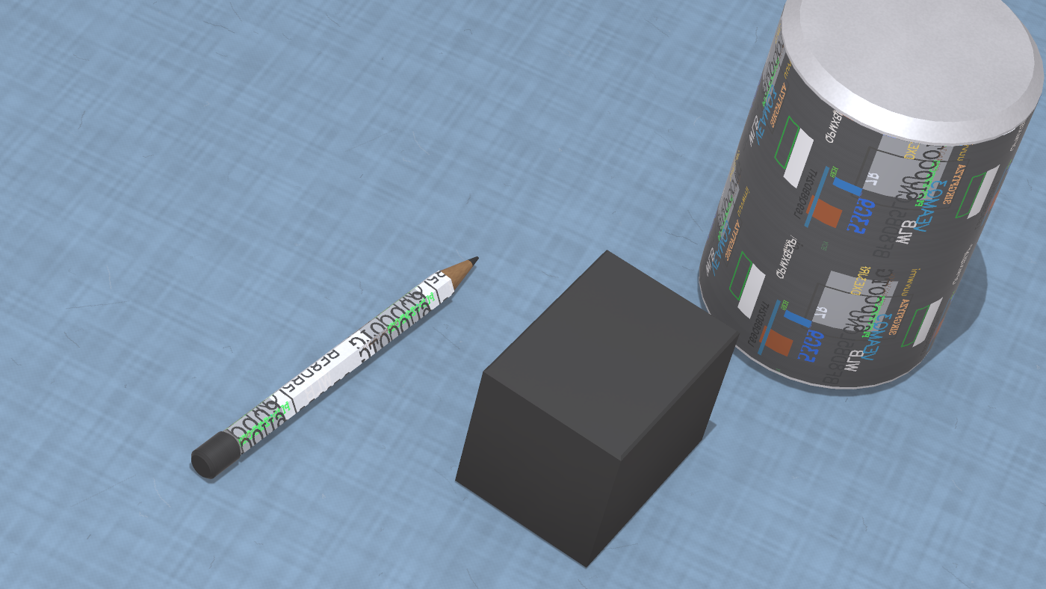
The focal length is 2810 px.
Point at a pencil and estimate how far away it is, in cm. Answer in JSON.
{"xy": [326, 371], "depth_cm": 78.2}
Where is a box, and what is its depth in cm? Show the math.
Location: (595, 406)
Endpoints: (516, 520), (669, 289)
Apparent size = sqrt((669 - 516)^2 + (520 - 289)^2) = 277 px
True size ≈ 7.6 cm
Distance from the camera = focal length * true size / apparent size = 2810 * 7.6 / 277 = 77.1 cm
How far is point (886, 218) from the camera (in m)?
0.77
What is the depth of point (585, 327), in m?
0.76
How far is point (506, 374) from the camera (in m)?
0.74
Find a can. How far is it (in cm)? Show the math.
Location: (866, 182)
Endpoints: (741, 138), (986, 219)
Apparent size = sqrt((986 - 741)^2 + (219 - 138)^2) = 258 px
True size ≈ 7.2 cm
Distance from the camera = focal length * true size / apparent size = 2810 * 7.2 / 258 = 78.4 cm
